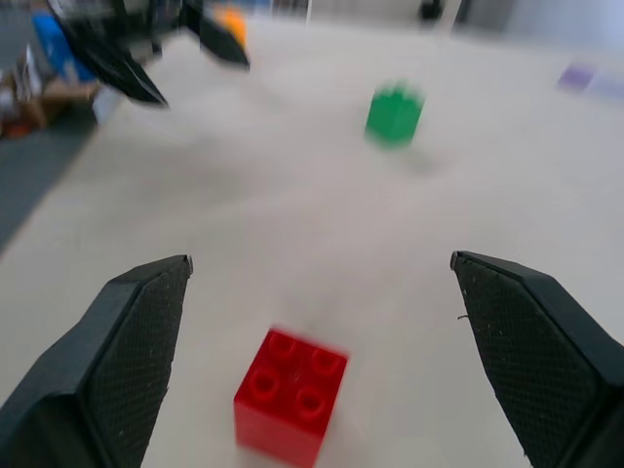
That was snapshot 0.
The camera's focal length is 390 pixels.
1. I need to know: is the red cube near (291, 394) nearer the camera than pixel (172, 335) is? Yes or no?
No.
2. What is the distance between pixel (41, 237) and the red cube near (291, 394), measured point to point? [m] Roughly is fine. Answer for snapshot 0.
Roughly 0.18 meters.
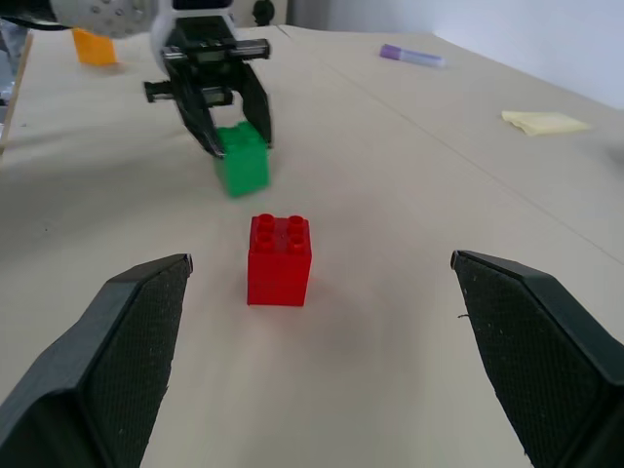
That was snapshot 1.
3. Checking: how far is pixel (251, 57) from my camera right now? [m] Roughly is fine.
Roughly 0.28 meters.
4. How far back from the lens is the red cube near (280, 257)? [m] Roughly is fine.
Roughly 0.19 meters.
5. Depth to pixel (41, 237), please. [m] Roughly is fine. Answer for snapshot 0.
Roughly 0.22 meters.
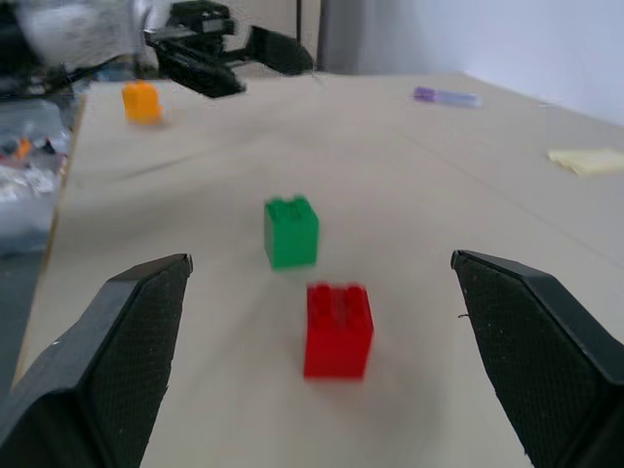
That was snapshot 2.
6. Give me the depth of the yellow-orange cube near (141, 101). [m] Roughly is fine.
Roughly 0.48 meters.
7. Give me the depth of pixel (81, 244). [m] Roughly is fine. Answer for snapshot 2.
Roughly 0.27 meters.
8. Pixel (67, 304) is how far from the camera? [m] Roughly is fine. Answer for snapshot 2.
Roughly 0.23 meters.
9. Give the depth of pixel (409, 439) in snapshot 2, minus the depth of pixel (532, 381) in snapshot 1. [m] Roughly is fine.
0.10 meters.
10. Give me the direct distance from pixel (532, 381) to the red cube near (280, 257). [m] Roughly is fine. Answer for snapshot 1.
Roughly 0.13 meters.
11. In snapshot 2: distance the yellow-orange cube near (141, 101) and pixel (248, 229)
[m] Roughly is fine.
Roughly 0.29 meters.
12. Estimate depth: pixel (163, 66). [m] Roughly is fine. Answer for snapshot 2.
Roughly 0.28 meters.
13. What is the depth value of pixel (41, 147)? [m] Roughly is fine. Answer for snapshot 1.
Roughly 0.30 meters.
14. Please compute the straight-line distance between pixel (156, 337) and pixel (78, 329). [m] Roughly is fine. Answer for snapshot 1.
Roughly 0.02 meters.
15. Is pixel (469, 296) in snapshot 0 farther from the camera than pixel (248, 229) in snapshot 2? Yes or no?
No.
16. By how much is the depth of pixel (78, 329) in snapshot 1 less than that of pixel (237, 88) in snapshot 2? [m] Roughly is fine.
0.20 meters.
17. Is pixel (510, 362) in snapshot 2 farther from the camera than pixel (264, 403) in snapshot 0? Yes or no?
No.
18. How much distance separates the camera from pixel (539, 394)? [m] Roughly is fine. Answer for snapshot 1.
Roughly 0.07 meters.
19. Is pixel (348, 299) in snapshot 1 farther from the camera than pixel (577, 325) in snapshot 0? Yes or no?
Yes.
